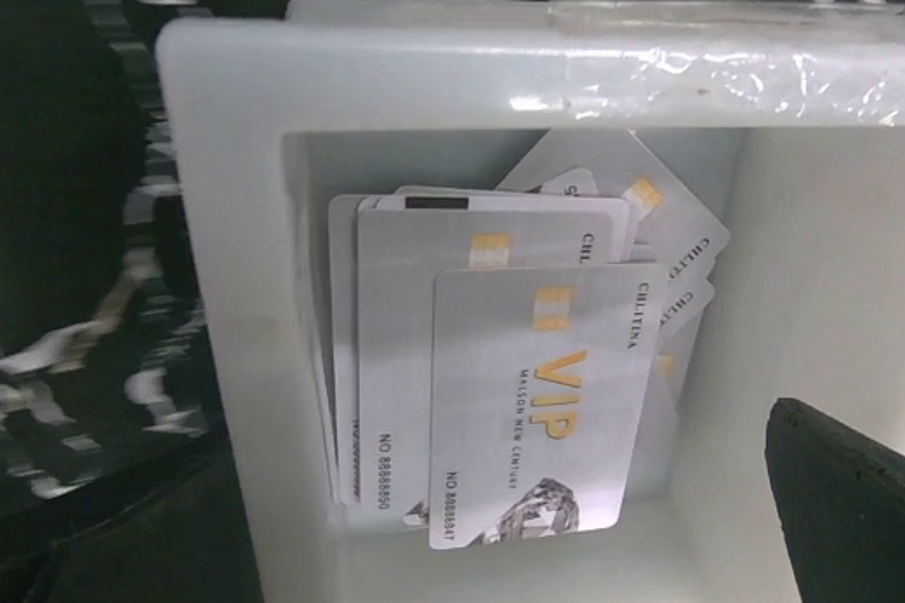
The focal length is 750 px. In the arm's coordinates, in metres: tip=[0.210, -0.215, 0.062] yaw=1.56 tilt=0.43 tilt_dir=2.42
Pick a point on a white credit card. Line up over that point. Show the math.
White credit card: pixel (542, 332)
Spot straight below the gripper: (505, 336)
Offset right in the image ~ 0.009 m
Offset up in the image ~ 0.000 m
Image right, in the arm's axes = (cos(yaw), sin(yaw)) = (cos(1.56), sin(1.56)) = (0.011, 1.000)
Image up, in the arm's axes = (-sin(yaw), cos(yaw)) = (-1.000, 0.011)
Move = offset right * image right + offset up * image up = 0.009 * (0.011, 1.000) + 0.000 * (-1.000, 0.011) = (0.000, 0.009) m
New position = tip + move = (0.210, -0.215) + (0.000, 0.009) = (0.210, -0.206) m
Length of the move = sqrt(0.000**2 + 0.009**2) = 0.009 m
Lined up before moving (within 0.02 m)? 0.009 < 0.02, so yes
